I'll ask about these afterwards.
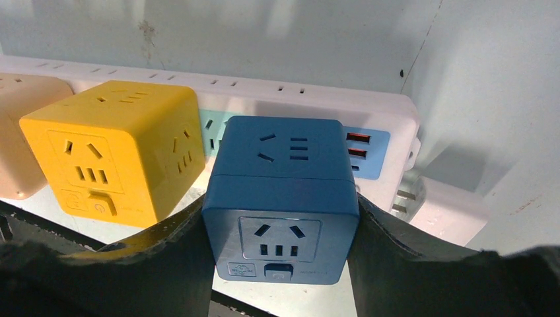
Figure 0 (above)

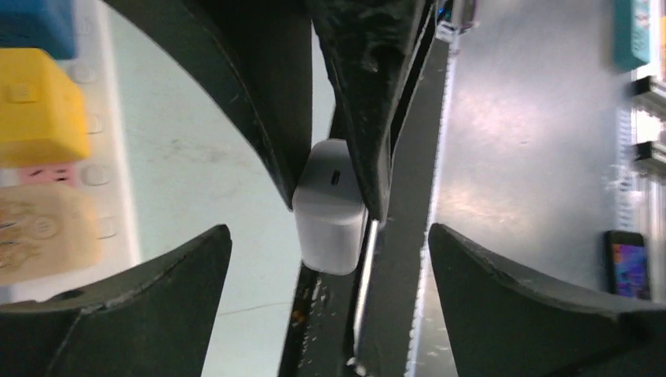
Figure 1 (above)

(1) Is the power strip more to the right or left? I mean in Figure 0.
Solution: right
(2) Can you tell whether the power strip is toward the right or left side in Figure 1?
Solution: left
